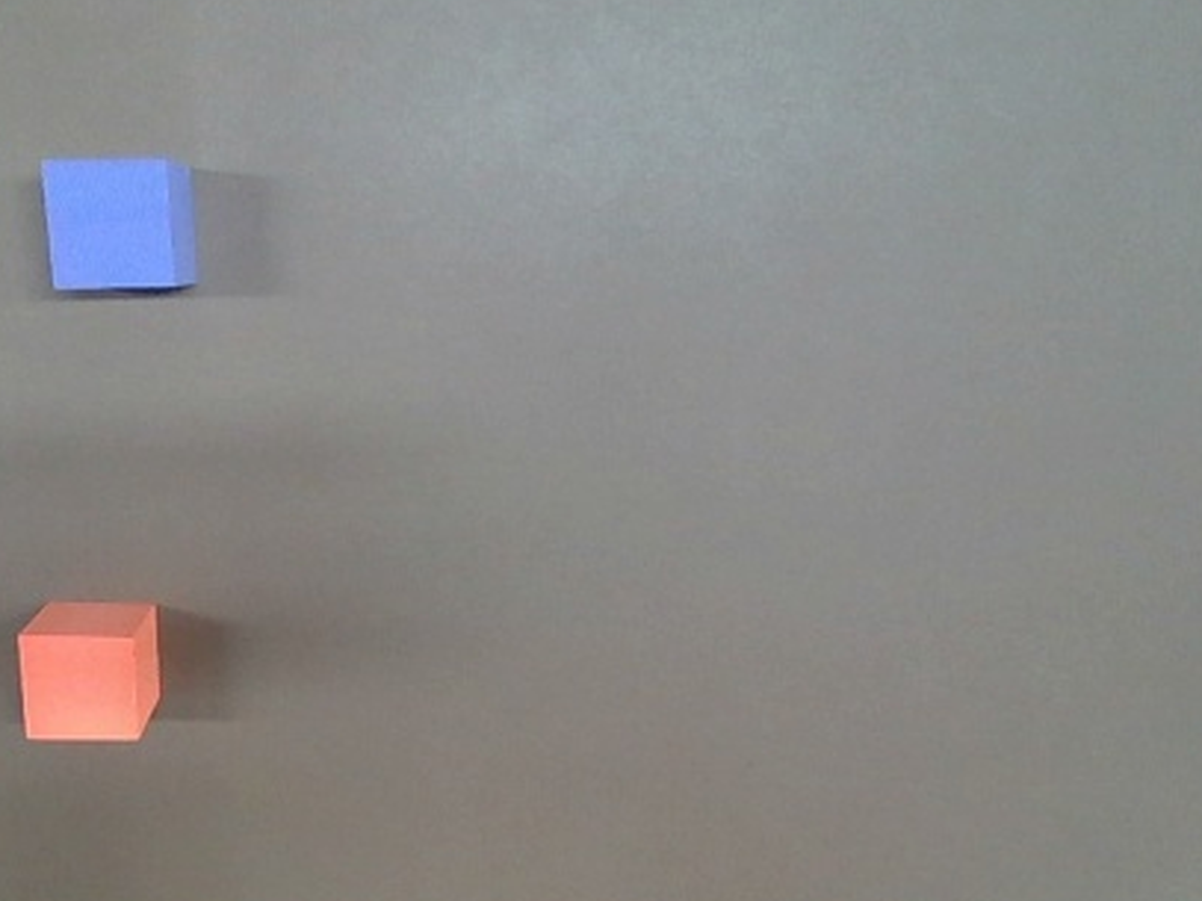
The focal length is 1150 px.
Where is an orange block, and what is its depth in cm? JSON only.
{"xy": [87, 654], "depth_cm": 61.3}
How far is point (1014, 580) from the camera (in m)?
0.67
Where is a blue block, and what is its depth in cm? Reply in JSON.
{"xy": [119, 214], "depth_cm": 54.9}
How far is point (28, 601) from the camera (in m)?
0.67
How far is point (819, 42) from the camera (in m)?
0.59
